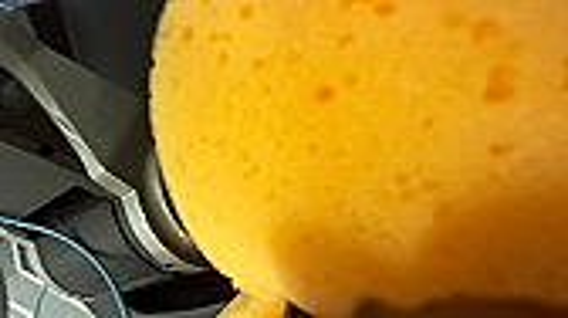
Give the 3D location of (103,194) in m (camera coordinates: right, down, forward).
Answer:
(-0.120, 0.023, 0.205)

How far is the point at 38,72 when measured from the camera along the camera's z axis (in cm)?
19.2

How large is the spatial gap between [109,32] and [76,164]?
22.6cm

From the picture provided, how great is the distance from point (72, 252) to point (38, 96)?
12.6cm

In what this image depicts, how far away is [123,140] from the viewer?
0.206 m

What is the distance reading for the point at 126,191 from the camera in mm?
197

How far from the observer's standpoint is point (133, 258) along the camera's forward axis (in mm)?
218

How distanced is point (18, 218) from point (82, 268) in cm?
6.4

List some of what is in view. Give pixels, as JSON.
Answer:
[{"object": "orange sponge", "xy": [363, 143]}]

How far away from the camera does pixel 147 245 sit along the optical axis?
0.678 ft

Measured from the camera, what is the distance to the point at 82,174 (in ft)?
0.626

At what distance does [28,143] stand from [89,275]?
128 millimetres

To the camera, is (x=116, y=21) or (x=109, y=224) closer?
(x=109, y=224)

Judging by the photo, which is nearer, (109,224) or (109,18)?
(109,224)

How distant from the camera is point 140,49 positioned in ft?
1.050

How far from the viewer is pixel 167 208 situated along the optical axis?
0.202 m

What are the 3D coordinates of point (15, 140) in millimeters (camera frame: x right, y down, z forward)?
(-154, -13, 173)
